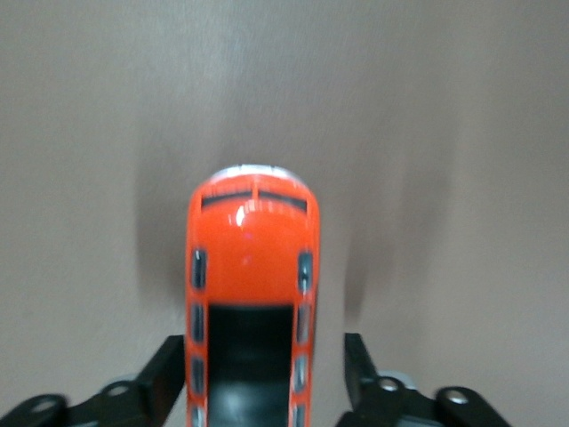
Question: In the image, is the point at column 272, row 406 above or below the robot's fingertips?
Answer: In the image, the point at column 272, row 406 is below the robot's fingertips.

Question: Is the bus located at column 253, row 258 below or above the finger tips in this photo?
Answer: In the photo, the bus located at column 253, row 258 is above the finger tips.

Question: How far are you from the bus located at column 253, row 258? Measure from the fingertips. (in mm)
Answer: Distance is 66 mm.

